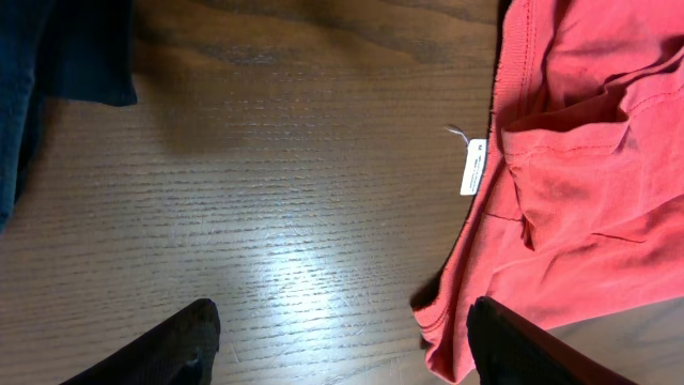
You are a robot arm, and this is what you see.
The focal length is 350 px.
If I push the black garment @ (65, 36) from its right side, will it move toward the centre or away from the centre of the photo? away from the centre
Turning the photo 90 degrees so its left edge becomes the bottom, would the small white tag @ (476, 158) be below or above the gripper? above
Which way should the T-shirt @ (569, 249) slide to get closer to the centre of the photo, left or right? left
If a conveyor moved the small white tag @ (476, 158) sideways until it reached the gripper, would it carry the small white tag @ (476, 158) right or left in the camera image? left
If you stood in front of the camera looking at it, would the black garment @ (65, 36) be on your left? no
